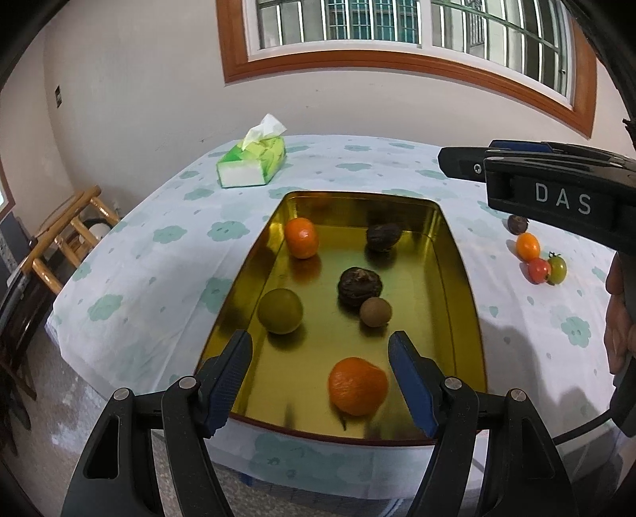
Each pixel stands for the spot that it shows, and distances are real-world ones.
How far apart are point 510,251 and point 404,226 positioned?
159mm

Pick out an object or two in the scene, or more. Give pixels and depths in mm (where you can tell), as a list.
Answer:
- green round fruit (280, 311): 180 mm
- green tomato (557, 269)
- wrinkled dark fruit (360, 288): 201 mm
- table (131, 278): 258 mm
- golden tin tray (461, 278): 173 mm
- green tissue box (254, 163): 378 mm

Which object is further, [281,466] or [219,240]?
[219,240]

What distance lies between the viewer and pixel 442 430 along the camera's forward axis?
5.4cm

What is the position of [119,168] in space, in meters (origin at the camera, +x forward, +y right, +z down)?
(1.137, -1.355, -0.685)

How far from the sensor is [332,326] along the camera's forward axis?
202 mm

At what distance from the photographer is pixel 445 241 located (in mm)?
221

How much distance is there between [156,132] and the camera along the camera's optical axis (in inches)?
36.34

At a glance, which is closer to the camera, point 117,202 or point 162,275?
point 162,275

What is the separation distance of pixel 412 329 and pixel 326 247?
0.129m

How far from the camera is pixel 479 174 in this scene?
0.332 ft

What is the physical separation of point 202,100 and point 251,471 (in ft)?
3.896

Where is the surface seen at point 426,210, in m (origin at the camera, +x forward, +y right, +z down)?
(0.253, 0.122, -0.066)

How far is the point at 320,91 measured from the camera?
699 mm

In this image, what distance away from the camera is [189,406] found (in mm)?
60

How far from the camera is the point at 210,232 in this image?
1.030 feet

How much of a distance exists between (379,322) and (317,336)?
5.1 cm

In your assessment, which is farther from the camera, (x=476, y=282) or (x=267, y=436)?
(x=476, y=282)
